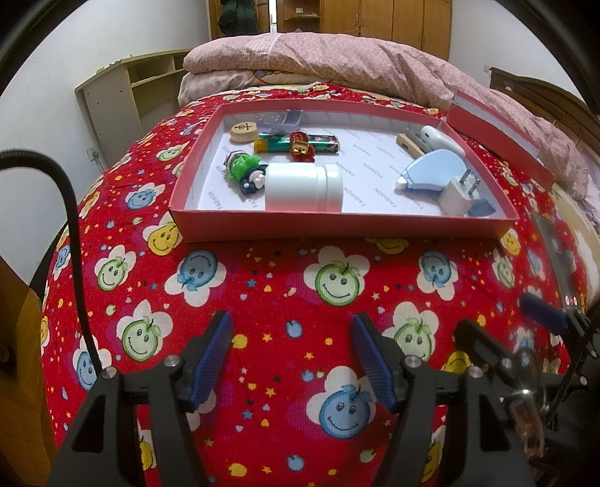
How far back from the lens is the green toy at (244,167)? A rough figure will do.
16 cm

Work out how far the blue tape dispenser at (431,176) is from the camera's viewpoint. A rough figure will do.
16 cm

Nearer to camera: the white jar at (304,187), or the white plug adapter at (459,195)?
the white jar

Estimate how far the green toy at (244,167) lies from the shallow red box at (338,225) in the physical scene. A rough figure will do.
9 cm

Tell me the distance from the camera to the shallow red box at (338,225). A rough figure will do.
13 cm

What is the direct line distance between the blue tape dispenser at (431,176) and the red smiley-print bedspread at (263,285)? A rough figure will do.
16 cm

